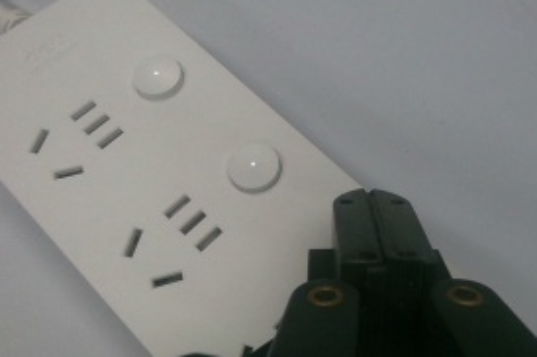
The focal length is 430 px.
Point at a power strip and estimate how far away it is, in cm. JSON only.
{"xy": [179, 191], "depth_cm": 11.4}
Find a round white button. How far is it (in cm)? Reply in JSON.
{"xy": [253, 169], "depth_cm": 11.5}
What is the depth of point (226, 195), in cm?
11.4
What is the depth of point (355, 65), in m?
0.167
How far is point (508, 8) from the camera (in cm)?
18.1
